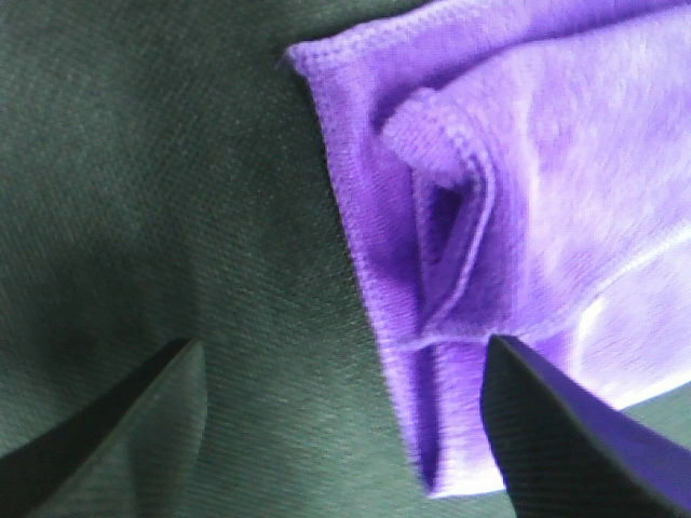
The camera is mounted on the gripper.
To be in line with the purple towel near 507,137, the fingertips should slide 0.042m right.
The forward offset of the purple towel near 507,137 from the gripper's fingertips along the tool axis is 0.032m.
